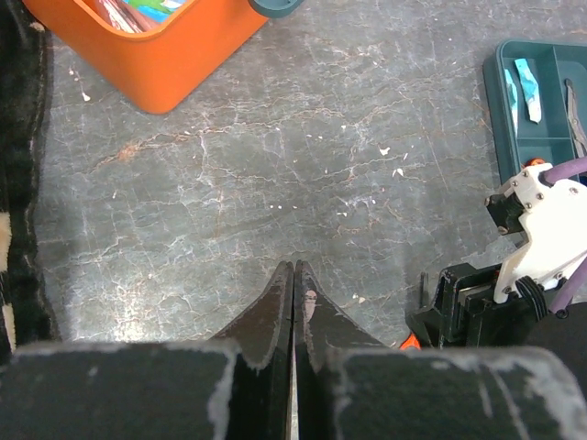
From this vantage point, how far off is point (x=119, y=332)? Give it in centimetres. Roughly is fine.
31 cm.
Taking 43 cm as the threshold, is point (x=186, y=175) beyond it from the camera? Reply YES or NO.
NO
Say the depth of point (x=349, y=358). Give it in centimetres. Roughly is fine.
3 cm.
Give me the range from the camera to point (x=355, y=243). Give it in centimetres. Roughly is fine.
Estimated at 36 cm.
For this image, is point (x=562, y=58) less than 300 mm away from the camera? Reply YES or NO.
NO
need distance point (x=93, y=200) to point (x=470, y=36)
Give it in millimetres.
It comes to 414 mm.
